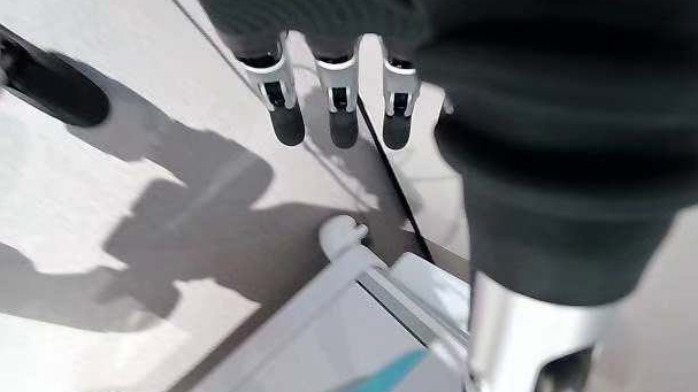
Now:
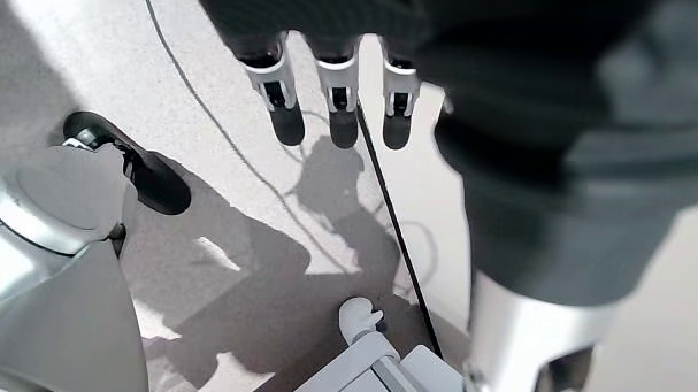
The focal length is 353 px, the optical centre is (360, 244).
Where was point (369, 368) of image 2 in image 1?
[355, 281]
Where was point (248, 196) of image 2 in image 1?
[184, 97]
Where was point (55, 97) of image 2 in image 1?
out of view
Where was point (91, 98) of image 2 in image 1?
out of view
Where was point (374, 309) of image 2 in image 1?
[357, 225]
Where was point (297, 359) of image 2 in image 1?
[280, 285]
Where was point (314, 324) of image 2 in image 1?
[293, 247]
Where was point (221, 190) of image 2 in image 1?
[148, 91]
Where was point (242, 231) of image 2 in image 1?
[186, 144]
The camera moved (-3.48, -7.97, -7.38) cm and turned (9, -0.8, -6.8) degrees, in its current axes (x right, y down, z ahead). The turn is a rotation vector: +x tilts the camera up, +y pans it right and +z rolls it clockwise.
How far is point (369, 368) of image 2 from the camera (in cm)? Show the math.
Match in image 1: (355, 281)
Lens distortion: small
Without the rotation = (355, 281) rotated by (-9, 0.8, 6.8) degrees = (352, 338)
Parallax in y = 338 - 368 = -30 px
Pixels from centre = 338 - 244 = 94 px
Depth = (focal length * move down - pixels from centre * move ahead) / parallax = (353 * (-7.97) - 94 * (-7.38)) / (-30) = (-2813.41 - (-693.72)) / (-30) = -2119.69 / (-30) = 70.7 cm
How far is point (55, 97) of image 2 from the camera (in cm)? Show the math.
Match in image 1: out of view, so can't triangulate
Estimated depth ≈ 52.4 cm
